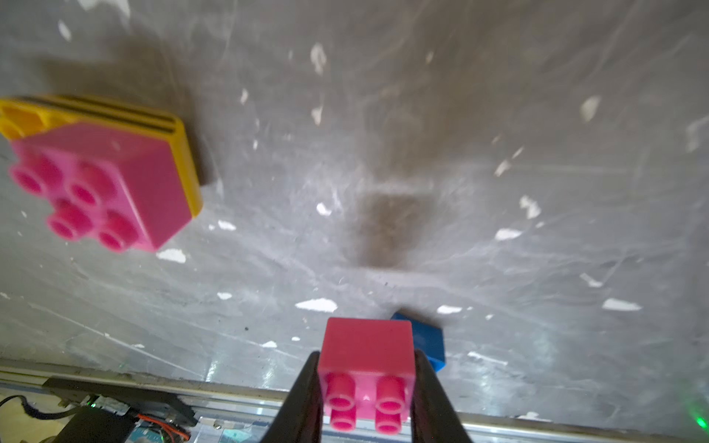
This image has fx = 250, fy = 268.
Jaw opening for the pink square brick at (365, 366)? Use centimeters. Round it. approximately 3 centimeters
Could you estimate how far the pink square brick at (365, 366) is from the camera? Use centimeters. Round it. approximately 8 centimeters
